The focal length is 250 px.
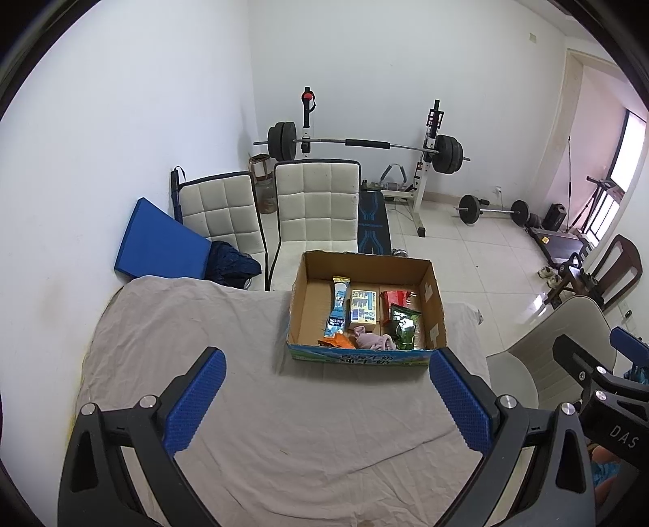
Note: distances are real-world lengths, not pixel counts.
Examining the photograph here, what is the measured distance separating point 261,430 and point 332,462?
6.47 inches

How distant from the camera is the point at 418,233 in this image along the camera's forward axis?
1979 mm

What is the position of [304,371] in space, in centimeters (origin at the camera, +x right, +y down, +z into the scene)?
(-4.9, 22.0, 54.2)

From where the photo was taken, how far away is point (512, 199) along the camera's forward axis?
214.9cm

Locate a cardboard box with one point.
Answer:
(302, 296)

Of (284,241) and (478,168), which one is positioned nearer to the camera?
(284,241)

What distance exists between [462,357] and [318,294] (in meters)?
0.426

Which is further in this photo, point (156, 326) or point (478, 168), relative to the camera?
point (478, 168)

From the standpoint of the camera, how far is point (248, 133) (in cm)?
174.4

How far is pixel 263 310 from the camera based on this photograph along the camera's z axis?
646mm

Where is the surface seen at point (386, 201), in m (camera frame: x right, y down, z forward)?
(0.587, -0.718, 2.310)

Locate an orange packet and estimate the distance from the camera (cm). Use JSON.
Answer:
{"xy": [339, 341], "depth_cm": 50.2}

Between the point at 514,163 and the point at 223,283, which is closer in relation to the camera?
the point at 223,283

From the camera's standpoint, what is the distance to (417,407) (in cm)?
47.7

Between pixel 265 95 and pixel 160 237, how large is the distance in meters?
1.630

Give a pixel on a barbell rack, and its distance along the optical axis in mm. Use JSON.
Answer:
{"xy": [365, 144], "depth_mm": 1668}

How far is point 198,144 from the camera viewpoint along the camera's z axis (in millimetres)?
1081

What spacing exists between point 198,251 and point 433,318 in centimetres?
96.9

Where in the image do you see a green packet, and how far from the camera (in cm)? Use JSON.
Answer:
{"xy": [406, 326], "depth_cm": 55.0}

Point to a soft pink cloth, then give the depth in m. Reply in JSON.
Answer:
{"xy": [373, 339], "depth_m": 0.536}

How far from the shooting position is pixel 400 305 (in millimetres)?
611

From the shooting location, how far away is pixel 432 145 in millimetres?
1642

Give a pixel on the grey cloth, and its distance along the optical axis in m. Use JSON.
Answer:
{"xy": [183, 324], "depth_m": 0.603}
